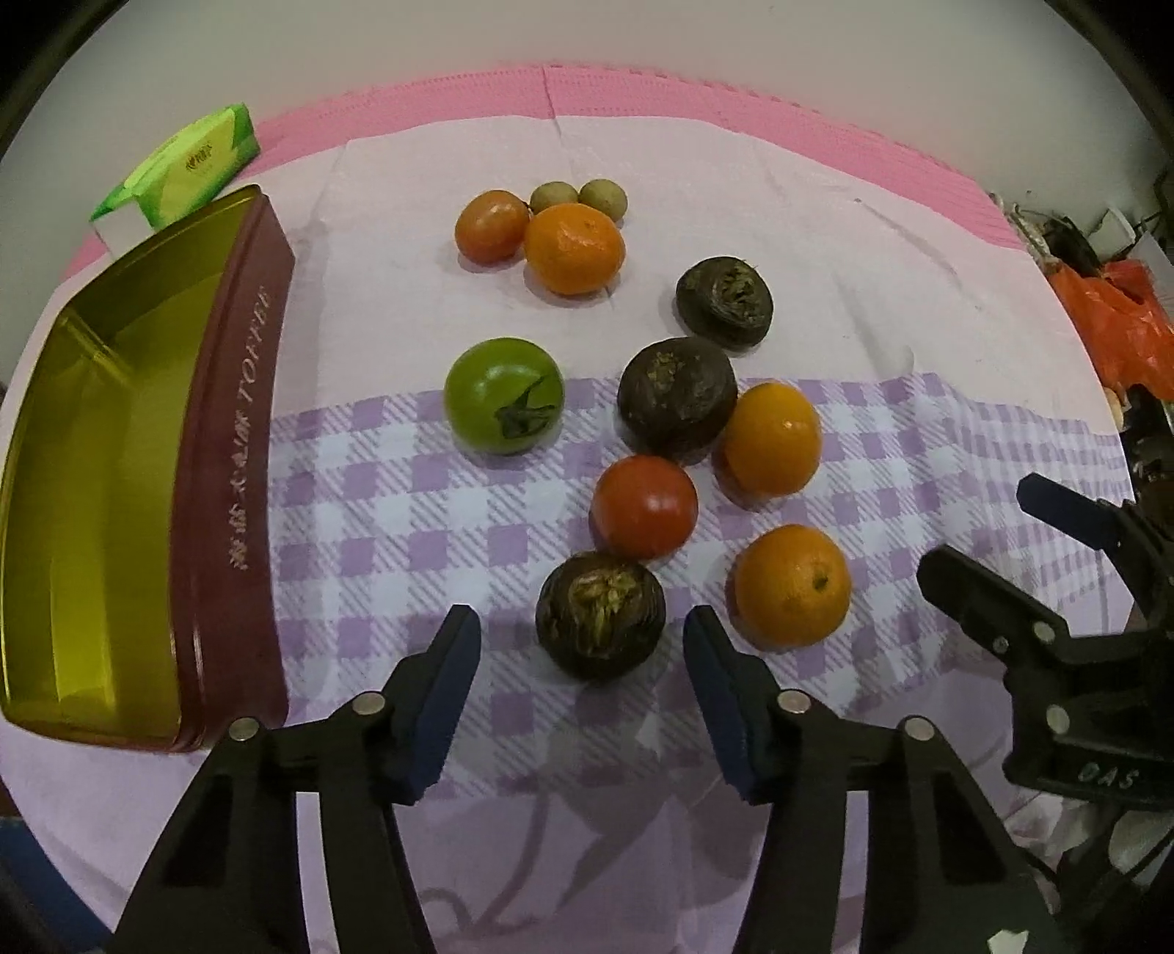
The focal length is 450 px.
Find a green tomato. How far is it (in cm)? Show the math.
Location: (503, 389)
Opposite edges: (444, 395), (563, 395)
Apparent size = 563 - 444 = 119 px
Real size: about 3.6 cm
Depth = focal length * real size / apparent size = 450 * 3.6 / 119 = 13.6 cm
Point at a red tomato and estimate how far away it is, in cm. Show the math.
Location: (646, 501)
Opposite edges: (593, 519), (696, 494)
Apparent size = sqrt((696 - 593)^2 + (519 - 494)^2) = 106 px
Real size: about 3.1 cm
Depth = focal length * real size / apparent size = 450 * 3.1 / 106 = 13.2 cm
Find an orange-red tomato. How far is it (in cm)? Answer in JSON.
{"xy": [491, 227], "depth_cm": 16.2}
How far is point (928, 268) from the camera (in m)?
0.24
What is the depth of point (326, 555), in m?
0.14
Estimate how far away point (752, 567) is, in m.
0.13
